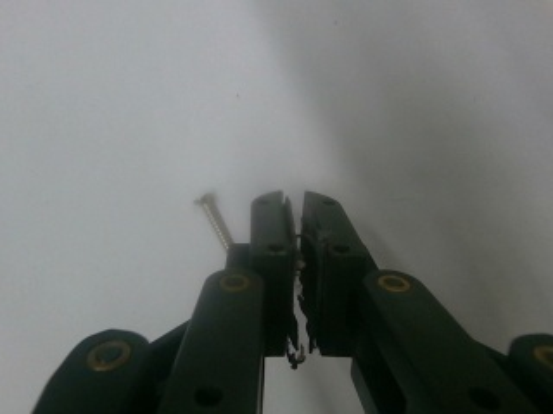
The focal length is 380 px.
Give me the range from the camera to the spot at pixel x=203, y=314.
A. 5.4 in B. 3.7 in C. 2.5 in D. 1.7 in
C. 2.5 in
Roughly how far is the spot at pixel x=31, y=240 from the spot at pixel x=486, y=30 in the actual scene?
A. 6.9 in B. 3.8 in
A. 6.9 in
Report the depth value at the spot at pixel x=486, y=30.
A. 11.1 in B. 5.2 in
B. 5.2 in
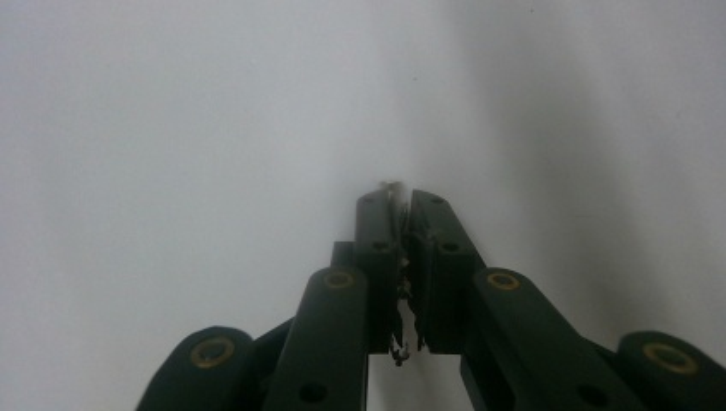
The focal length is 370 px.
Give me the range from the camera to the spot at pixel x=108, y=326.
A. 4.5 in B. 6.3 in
A. 4.5 in
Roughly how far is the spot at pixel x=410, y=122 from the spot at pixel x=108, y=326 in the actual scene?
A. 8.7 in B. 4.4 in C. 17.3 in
B. 4.4 in
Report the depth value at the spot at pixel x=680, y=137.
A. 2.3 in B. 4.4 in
B. 4.4 in
